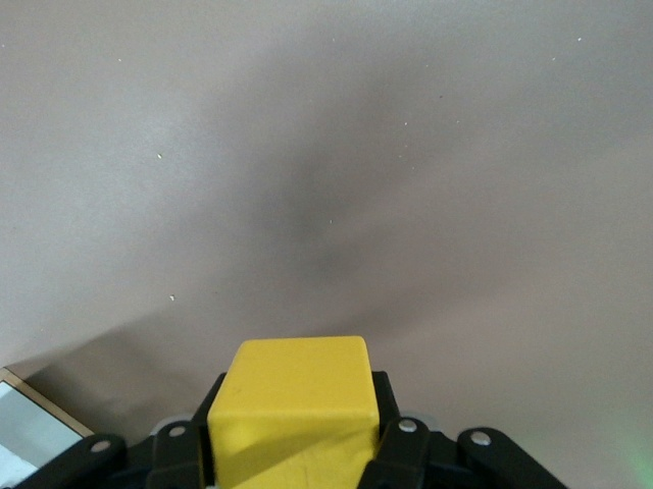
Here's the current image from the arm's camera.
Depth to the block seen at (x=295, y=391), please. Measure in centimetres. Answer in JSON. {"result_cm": 13.0}
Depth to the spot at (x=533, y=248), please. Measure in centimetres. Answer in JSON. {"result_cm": 32.2}
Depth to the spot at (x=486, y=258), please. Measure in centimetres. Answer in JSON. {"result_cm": 33.4}
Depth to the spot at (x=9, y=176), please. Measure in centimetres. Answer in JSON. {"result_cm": 36.4}
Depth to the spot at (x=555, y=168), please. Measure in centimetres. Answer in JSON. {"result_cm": 28.7}
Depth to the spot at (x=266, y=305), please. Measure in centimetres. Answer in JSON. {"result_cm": 39.9}
